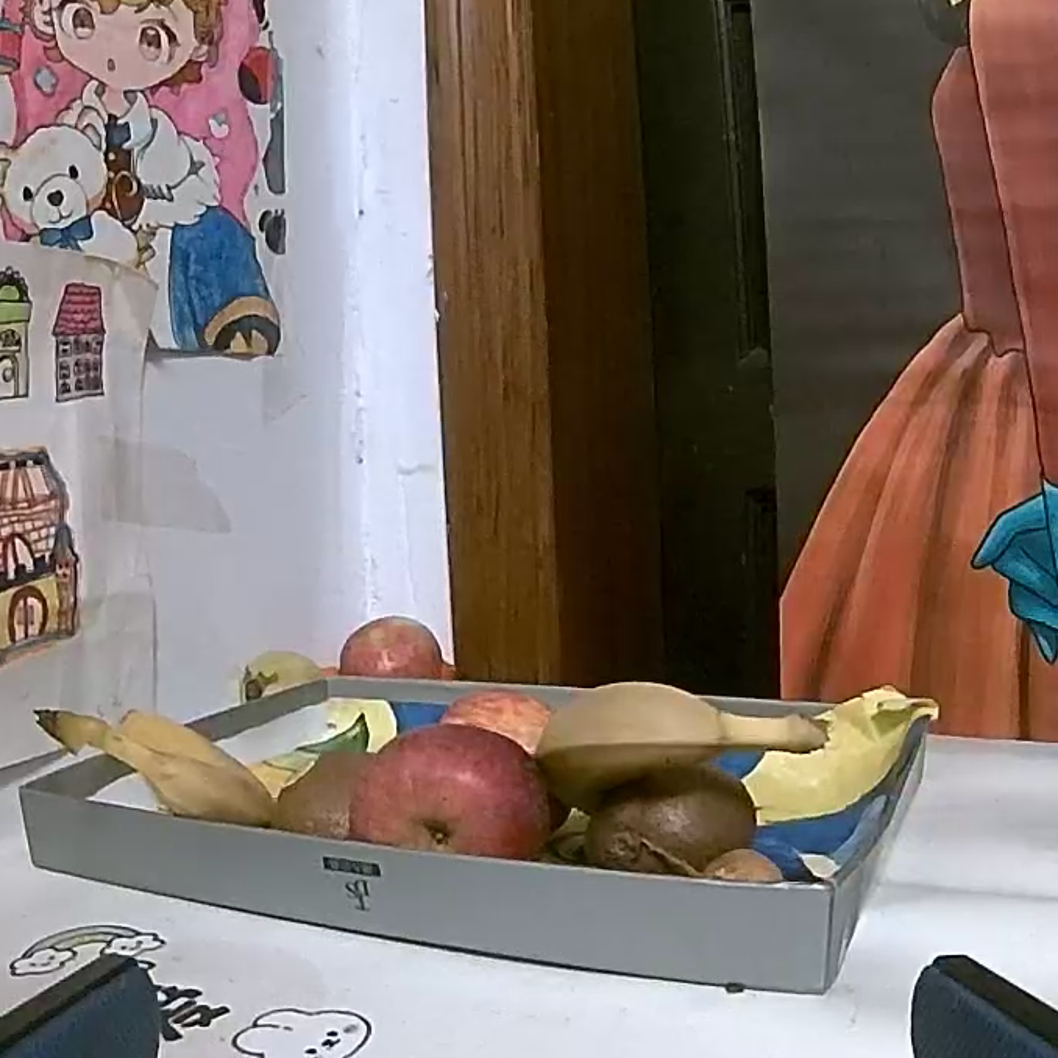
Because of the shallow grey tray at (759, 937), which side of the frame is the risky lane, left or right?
Right
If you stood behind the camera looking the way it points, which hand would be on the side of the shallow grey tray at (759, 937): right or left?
Right
